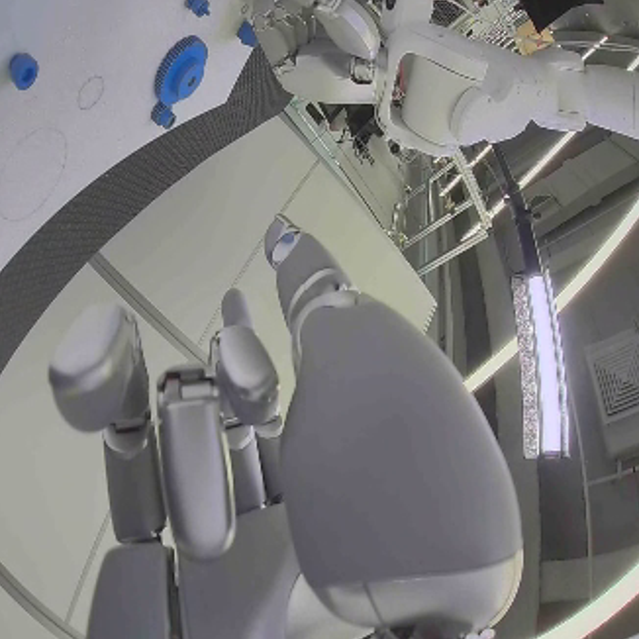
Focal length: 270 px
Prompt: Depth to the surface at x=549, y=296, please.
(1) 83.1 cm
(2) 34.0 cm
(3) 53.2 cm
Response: (3)

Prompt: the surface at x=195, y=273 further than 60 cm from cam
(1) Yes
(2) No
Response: (1)

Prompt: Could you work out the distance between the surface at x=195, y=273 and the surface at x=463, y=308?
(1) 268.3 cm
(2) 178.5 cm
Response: (1)

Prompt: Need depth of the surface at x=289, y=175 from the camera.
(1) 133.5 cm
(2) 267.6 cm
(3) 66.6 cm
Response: (1)

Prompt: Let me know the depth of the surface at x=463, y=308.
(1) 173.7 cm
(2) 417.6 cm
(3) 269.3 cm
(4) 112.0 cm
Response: (3)

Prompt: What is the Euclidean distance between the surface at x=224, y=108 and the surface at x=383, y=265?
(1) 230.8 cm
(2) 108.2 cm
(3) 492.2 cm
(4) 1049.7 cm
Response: (2)

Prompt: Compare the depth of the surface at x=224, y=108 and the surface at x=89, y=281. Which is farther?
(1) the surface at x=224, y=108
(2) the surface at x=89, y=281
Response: (2)

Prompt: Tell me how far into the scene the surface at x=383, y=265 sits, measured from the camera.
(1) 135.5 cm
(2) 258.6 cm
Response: (1)

